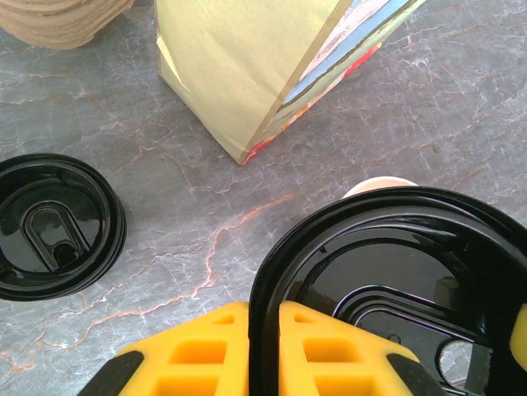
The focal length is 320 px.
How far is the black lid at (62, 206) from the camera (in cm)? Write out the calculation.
True size ≈ 8.6 cm
Edge pixels: (62, 155), (62, 295)
Size in pixels = 295 − 155 = 140 px
Depth = focal length × true size / size in pixels = 320 × 8.6 / 140 = 19.7 cm
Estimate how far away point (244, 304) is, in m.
0.088
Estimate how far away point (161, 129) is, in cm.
27.8
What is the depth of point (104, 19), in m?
0.231
